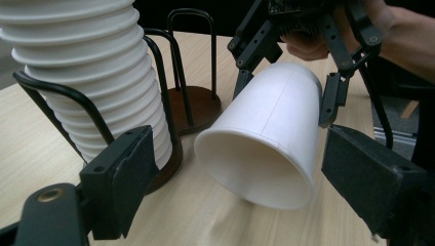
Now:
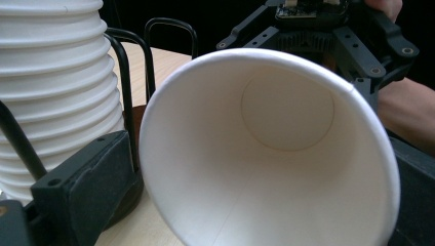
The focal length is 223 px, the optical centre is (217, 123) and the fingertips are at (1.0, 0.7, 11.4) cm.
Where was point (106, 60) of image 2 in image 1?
[146, 59]
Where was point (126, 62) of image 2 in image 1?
[160, 56]
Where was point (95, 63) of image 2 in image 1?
[140, 62]
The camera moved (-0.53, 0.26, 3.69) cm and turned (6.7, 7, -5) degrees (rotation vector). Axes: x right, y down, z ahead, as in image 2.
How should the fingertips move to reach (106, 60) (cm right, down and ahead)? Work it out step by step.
Match in image 1: (146, 59)
Lens distortion: small
Corrected for the turn = (146, 59) rotated by (-6.7, -7, 5) degrees = (122, 77)
Parallax in y = 77 − 60 = 17 px
Pixels from centre = 77 − 123 = -46 px
Depth = (focal length × move down − pixels from centre × move ahead) / parallax = (223 × 0.26 − (-46) × 3.69) / 17 = (57.98 − (-169.74)) / 17 = 227.72 / 17 = 13.4 cm
Right of the camera = (x − centre x) × depth / focal length = (106 − 217) × 13.4 / 223 = -6.7 cm
Down from the camera = (y − centre y) × depth / focal length = (60 − 123) × 13.4 / 223 = -3.8 cm
From the fingertips = (right, down, depth) − fingertips = (-6.7, -3.8, 13.4) − (1.0, 0.7, 11.4) = (-7.7, -4.5, 2.0) cm
Between the fingers? no
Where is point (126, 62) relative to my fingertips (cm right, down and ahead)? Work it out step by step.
Match in image 1: (160, 56)
Lens distortion: small
Corrected for the turn = (160, 56) rotated by (-6.7, -7, 5) degrees = (137, 76)
Parallax in y = 76 − 62 = 14 px
Pixels from centre = 76 − 123 = -47 px
Depth = (focal length × move down − pixels from centre × move ahead) / parallax = (223 × 0.26 − (-47) × 3.69) / 14 = (57.98 − (-173.43)) / 14 = 231.41 / 14 = 16.5 cm
Right of the camera = (x − centre x) × depth / focal length = (126 − 217) × 16.5 / 223 = -6.7 cm
Down from the camera = (y − centre y) × depth / focal length = (62 − 123) × 16.5 / 223 = -4.5 cm
From the fingertips = (right, down, depth) − fingertips = (-6.7, -4.5, 16.5) − (1.0, 0.7, 11.4) = (-7.7, -5.2, 5.1) cm
Between the fingers? no
